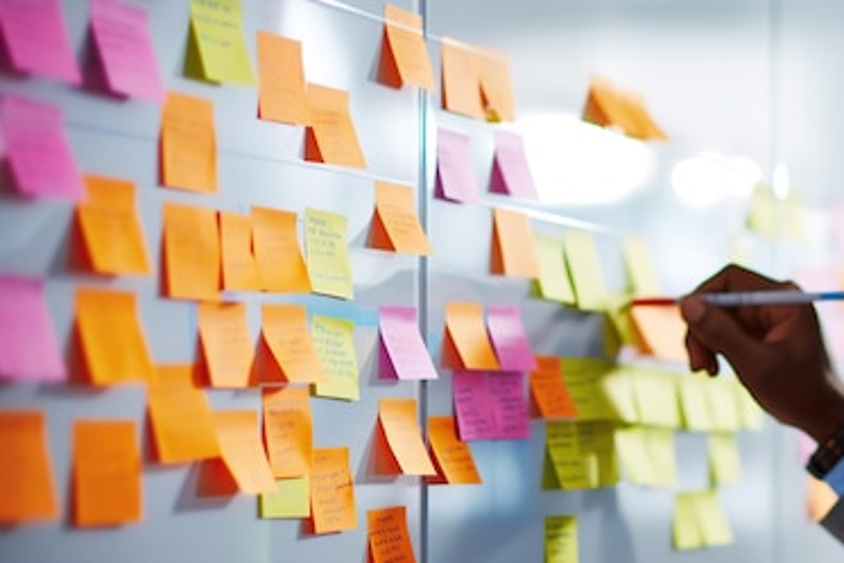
(1) Sanity check: how long is the orange sticky note @ [107, 473] really? (in cm) Answer in JSON.
Solution: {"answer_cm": 8}
(2) Tell me how far into the scene the green sticky note @ [336, 358] sits, measured from the camera. (in cm) Answer in JSON.
Solution: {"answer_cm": 222}
(3) How long is the green sticky note @ [336, 358] in actual size? (in cm) Answer in JSON.
Solution: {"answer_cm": 7}
